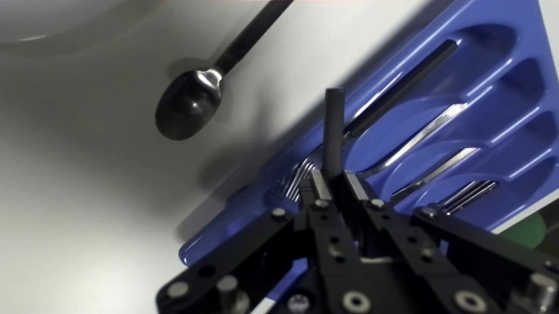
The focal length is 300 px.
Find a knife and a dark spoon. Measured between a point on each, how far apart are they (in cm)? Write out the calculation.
Knife: pixel (334, 128), depth ~ 16.3 cm
Dark spoon: pixel (190, 105), depth ~ 22.2 cm
Offset in the image plane ~ 9.8 cm
Depth offset = 22.2 - 16.3 = 5.9 cm
Total distance = sqrt(offset in the image plane**2 + depth offset**2) = sqrt(9.8**2 + 5.9**2) = 11.4 cm
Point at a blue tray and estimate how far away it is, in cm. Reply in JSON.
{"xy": [526, 30], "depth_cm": 21.3}
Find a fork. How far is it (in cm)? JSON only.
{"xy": [402, 89], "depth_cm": 25.8}
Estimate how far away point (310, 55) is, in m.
0.239
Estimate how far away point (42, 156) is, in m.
0.239
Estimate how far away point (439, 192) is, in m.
0.358
